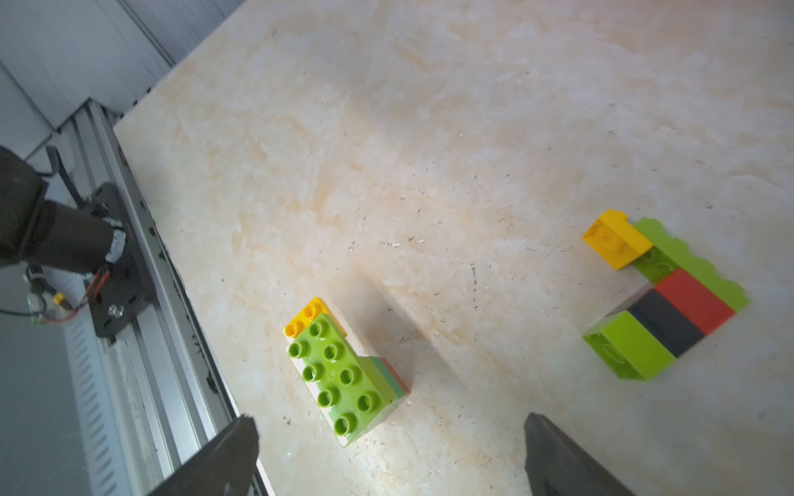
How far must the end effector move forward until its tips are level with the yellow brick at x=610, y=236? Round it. 10 cm.
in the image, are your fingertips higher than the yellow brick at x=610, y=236 No.
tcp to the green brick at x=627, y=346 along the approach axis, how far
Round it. 6 cm.
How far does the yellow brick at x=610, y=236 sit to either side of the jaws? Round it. Right 14 cm.
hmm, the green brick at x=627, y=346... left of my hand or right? Right.
